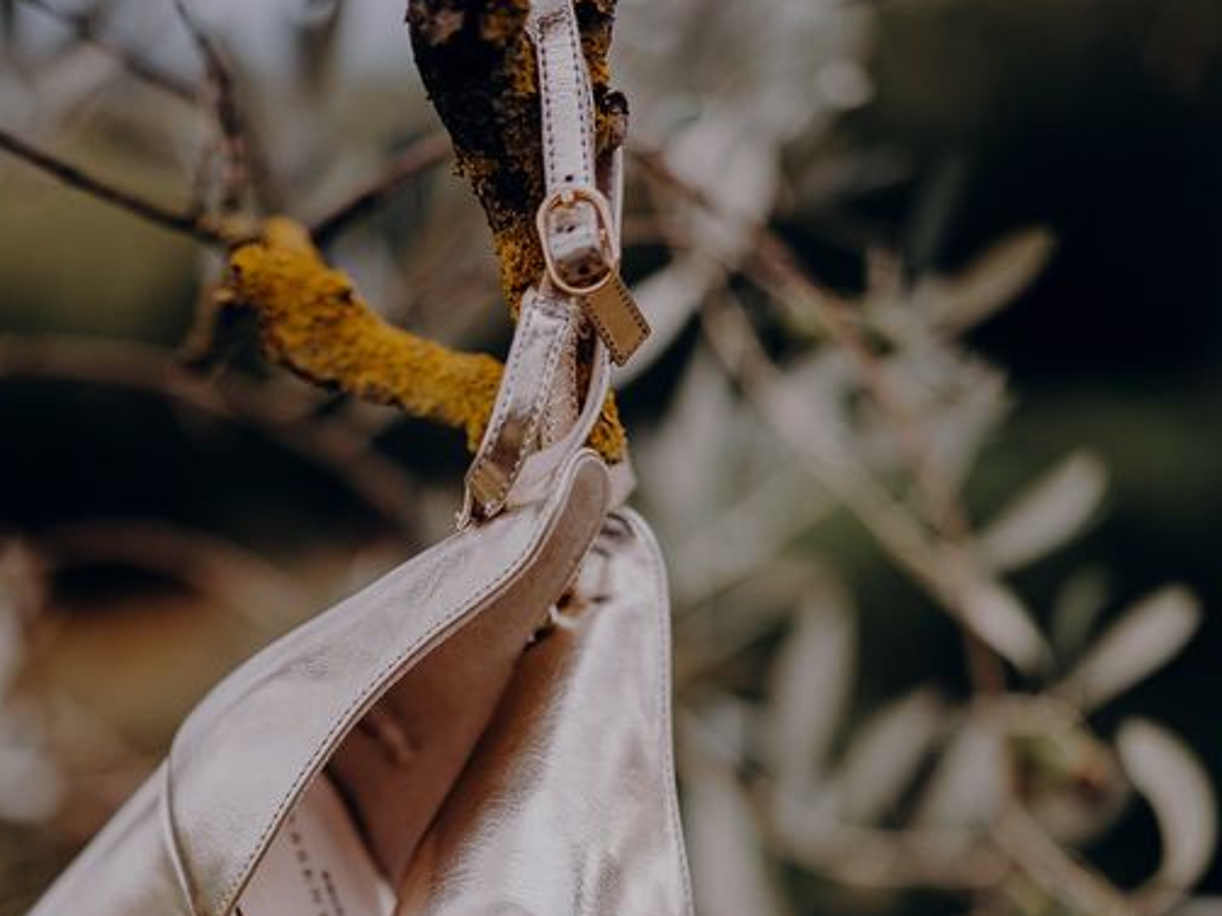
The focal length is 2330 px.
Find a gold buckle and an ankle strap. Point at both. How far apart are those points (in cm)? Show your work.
Gold buckle: at (601, 234), depth: about 43.4 cm
Ankle strap: at (562, 287), depth: about 43.9 cm
Offset in the image plane: about 1.2 cm
Depth offset = 43.9 - 43.4 = 0.5 cm
Straight-line distance = sqrt(offset in the image plane^2 + depth offset^2) = sqrt(1.2^2 + 0.5^2) = 1.3 cm
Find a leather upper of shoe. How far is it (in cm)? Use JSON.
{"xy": [375, 696], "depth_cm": 45.2}
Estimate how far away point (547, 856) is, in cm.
45.4
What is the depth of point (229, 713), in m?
0.48
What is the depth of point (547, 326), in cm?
44.2
